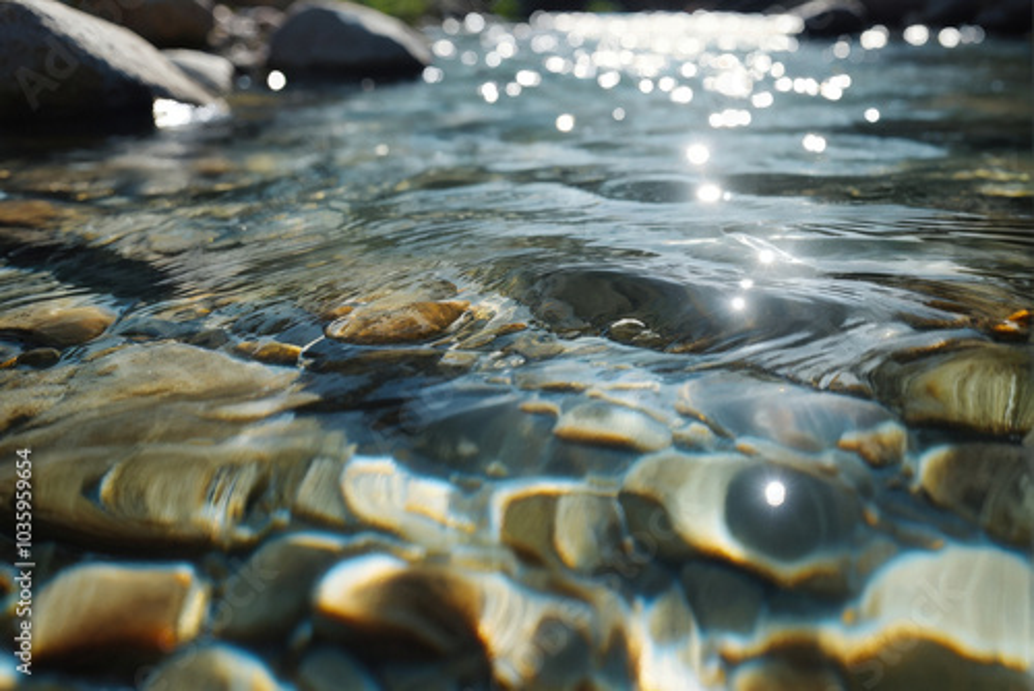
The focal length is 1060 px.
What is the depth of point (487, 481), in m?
0.527
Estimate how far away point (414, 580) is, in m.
0.471
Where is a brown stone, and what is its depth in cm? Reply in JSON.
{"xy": [396, 323], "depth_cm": 68.3}
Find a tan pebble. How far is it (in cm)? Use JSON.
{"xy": [116, 611], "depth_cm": 46.3}
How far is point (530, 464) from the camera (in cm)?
53.6
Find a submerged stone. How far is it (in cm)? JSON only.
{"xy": [749, 518], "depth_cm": 49.7}
